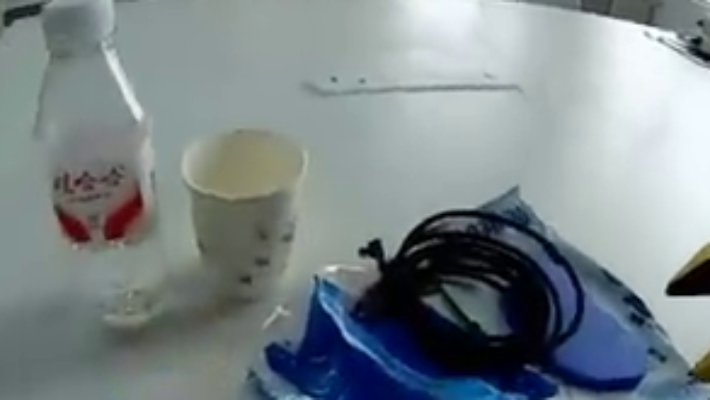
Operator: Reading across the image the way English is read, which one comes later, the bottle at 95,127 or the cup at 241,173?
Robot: The cup
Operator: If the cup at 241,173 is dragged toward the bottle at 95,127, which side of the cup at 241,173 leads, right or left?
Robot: Left
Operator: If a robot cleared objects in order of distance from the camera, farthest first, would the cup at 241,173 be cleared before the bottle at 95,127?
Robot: Yes
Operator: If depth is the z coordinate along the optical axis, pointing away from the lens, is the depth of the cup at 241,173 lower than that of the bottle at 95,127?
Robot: No
